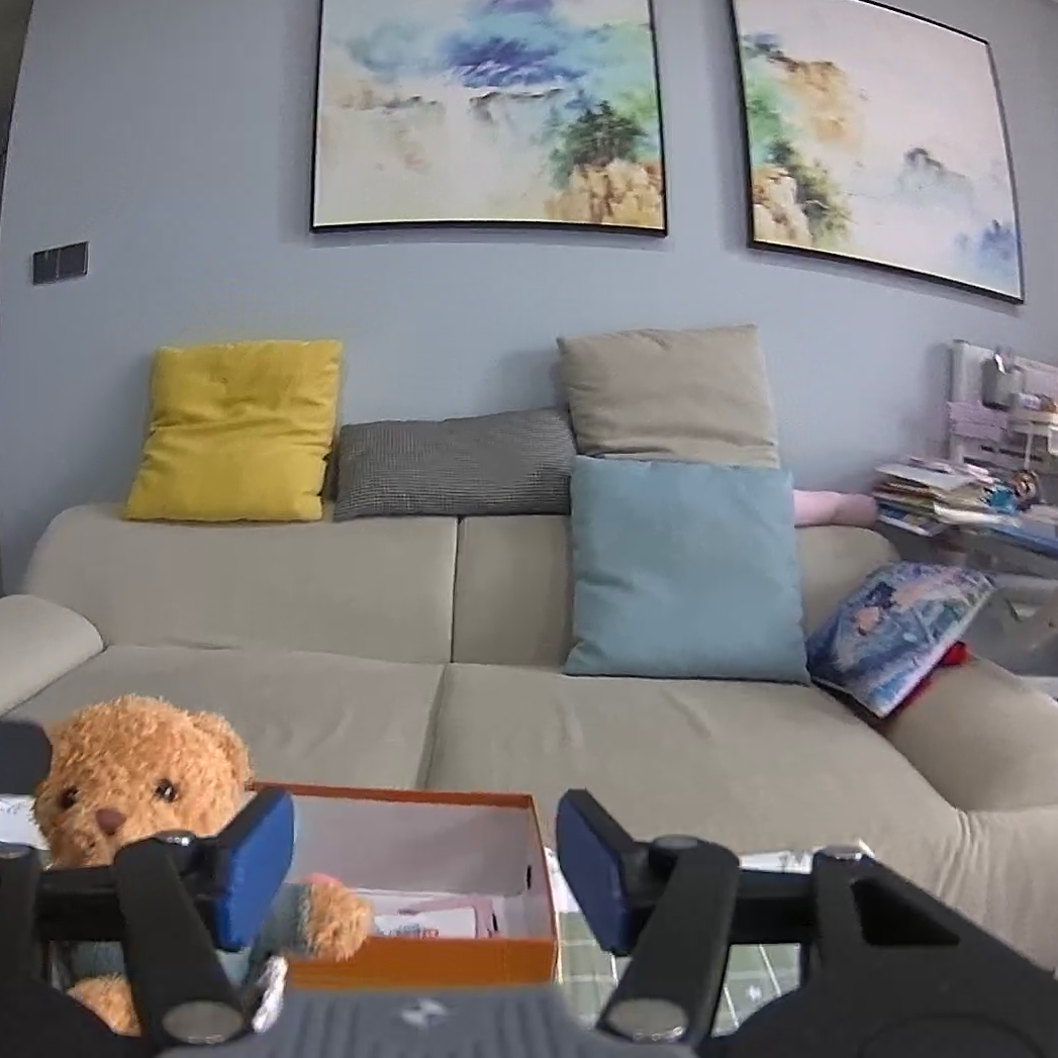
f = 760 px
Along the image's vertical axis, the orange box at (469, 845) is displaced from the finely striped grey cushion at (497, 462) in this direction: down.
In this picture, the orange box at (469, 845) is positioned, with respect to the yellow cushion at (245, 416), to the right.
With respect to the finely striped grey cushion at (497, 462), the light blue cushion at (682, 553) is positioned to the right in the frame.
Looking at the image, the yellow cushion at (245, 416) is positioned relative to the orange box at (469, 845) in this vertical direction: up.
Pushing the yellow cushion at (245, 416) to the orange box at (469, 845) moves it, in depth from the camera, closer
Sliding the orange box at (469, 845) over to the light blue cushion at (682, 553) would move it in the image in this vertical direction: up.
